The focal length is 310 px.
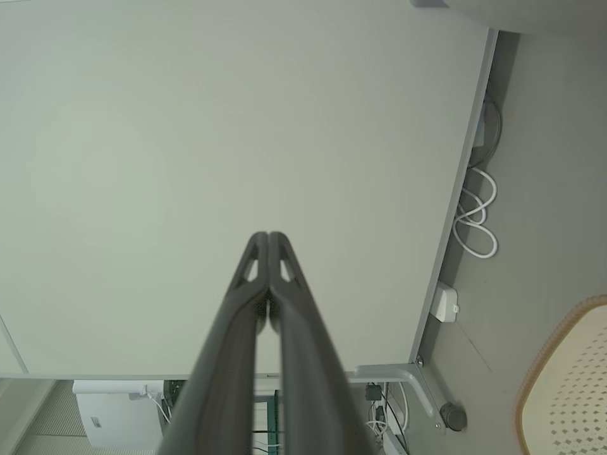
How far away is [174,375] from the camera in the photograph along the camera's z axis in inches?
34.87

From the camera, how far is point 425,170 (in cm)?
69.3

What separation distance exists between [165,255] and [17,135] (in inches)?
15.18

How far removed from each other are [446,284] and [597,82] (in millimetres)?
568

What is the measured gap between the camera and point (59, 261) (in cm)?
67.6

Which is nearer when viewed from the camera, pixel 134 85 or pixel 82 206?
pixel 134 85

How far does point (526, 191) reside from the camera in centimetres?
62.6

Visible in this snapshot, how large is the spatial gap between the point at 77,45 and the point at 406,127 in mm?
640

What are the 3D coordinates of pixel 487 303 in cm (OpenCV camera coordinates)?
(41.9, 17.3, 74.2)

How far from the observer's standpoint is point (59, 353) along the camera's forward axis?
0.80 m

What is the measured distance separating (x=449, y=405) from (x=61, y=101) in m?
1.14

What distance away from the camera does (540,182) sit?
1.957 feet

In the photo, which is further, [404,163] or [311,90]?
[404,163]

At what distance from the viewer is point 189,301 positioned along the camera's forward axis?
2.536ft

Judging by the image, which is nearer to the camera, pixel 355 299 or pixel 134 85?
pixel 134 85

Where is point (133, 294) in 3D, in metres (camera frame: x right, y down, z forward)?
(-0.431, 0.170, 0.743)

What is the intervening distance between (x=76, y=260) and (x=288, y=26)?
0.69m

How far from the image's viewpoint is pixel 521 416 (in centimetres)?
44.4

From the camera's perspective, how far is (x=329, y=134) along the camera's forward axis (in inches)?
24.87

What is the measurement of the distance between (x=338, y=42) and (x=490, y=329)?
2.270 ft

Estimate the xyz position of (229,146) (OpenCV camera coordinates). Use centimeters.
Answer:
(-15.0, -16.4, 61.6)
